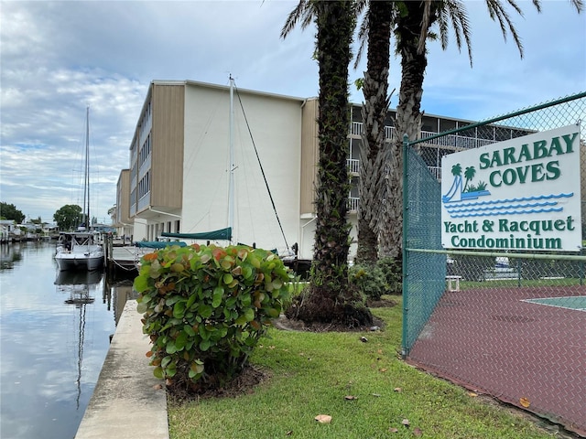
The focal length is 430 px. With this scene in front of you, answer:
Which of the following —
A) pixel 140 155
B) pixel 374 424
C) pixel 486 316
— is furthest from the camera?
pixel 140 155

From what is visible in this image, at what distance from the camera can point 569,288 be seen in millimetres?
9742

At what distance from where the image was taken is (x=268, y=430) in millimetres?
3539

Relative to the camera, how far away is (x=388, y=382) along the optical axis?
461cm

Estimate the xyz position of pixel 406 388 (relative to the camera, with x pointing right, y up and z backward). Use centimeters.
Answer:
(119, -177, -448)

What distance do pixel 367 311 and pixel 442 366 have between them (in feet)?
8.14

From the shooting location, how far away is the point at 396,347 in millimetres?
6156

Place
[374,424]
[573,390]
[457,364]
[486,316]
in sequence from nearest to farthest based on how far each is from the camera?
1. [374,424]
2. [573,390]
3. [457,364]
4. [486,316]

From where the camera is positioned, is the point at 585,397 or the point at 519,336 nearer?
the point at 585,397

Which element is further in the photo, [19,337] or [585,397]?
[19,337]

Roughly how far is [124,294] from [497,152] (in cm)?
1994

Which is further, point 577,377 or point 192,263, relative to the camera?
point 577,377

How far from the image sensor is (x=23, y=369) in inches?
349

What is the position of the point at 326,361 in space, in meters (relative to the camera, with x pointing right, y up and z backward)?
(0.42, -1.79, -5.38)

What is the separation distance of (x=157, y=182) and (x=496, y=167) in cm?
2413

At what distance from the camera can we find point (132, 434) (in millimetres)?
3502

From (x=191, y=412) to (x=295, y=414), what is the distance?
965 millimetres

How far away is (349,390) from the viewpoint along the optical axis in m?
4.41

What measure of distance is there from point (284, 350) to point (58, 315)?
13.0 meters

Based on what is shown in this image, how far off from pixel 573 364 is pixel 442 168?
303 cm

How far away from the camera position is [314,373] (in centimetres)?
496

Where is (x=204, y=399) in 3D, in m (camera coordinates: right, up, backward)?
(-0.88, -1.80, -4.27)

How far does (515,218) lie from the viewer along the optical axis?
4.16m
